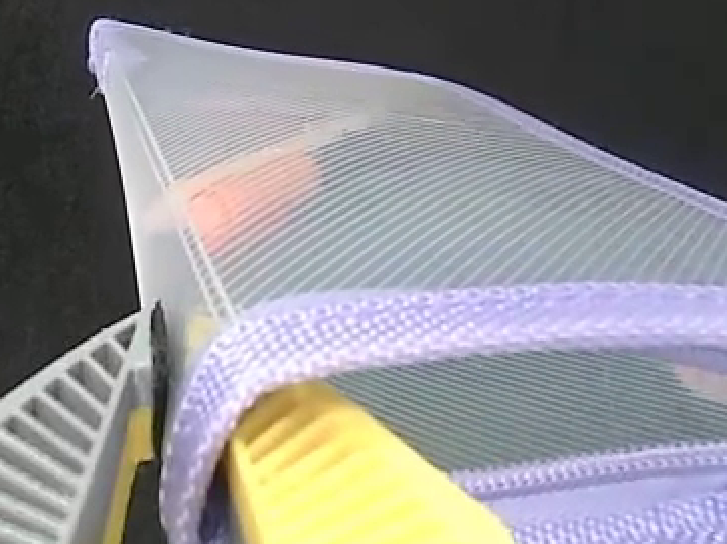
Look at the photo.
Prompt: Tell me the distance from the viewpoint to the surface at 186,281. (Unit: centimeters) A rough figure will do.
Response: 14 cm.

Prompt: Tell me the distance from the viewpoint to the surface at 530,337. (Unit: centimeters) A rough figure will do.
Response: 12 cm.

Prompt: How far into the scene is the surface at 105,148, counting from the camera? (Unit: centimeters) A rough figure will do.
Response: 26 cm.

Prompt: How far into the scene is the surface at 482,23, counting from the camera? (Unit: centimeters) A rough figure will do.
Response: 30 cm.

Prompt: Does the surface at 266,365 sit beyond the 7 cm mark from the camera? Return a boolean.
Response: True

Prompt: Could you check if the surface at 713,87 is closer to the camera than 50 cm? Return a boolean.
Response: True

